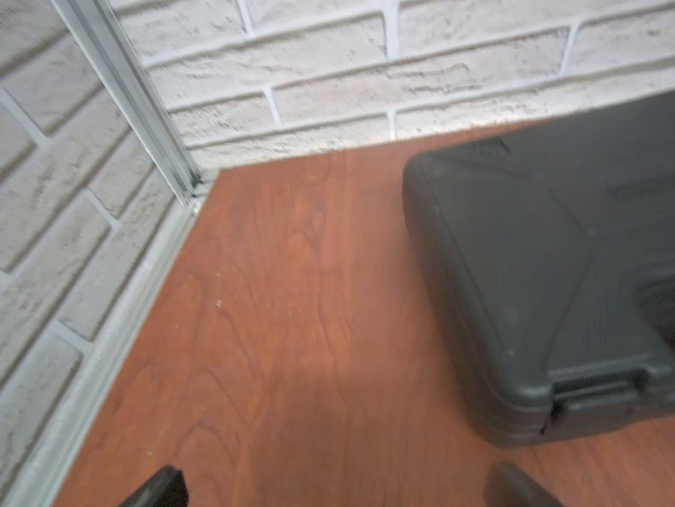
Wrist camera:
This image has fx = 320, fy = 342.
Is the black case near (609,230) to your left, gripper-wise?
no
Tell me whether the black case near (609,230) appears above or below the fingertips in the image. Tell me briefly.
The black case near (609,230) appears above the fingertips in the image.
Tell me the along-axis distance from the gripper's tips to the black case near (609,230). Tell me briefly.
93 mm ahead.
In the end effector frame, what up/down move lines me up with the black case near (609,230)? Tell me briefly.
Nudge it 41 mm up.
